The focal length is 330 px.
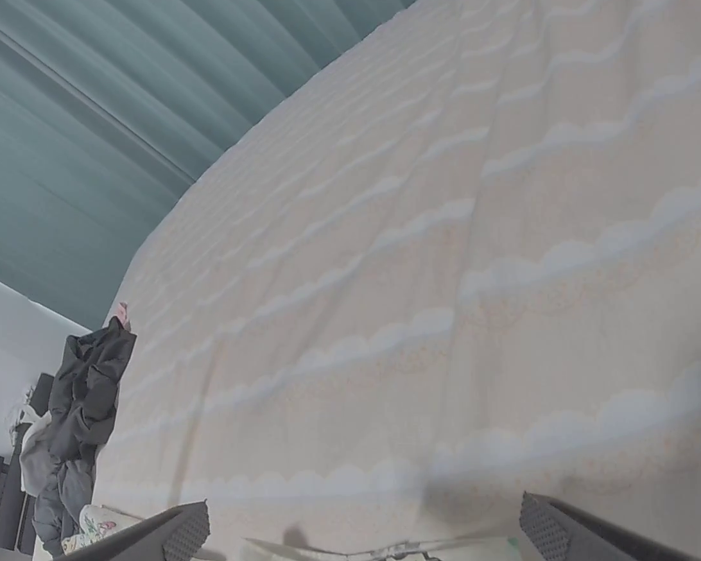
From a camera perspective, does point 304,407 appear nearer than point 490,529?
No

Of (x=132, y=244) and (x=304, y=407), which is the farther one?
(x=132, y=244)

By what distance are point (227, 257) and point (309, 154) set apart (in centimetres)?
18.9

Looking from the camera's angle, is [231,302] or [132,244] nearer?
[231,302]

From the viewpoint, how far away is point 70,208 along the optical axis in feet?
4.85

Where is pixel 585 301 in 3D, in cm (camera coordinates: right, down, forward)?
(9.9, 0.6, 12.3)

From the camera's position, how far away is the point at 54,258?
166.2 cm

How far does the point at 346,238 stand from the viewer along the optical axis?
278 millimetres

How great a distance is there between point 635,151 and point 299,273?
0.26 m

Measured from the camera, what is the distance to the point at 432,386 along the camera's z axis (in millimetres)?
152

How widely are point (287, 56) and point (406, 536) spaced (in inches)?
59.08

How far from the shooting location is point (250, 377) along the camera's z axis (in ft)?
0.83

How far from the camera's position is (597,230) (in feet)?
0.44

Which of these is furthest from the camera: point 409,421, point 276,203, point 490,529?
point 276,203

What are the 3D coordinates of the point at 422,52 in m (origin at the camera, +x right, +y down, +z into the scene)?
(0.105, -0.350, 0.460)

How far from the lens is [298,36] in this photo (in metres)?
1.16

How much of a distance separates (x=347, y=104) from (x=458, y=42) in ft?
0.66

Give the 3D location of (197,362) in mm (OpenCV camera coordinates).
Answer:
(-166, 85, 333)

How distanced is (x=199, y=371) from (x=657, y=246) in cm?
37.1

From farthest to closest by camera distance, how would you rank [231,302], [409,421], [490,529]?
[231,302] → [409,421] → [490,529]

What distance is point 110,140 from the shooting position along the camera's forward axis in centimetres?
129.2

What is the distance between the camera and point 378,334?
0.19 metres

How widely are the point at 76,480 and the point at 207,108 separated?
4.589 ft
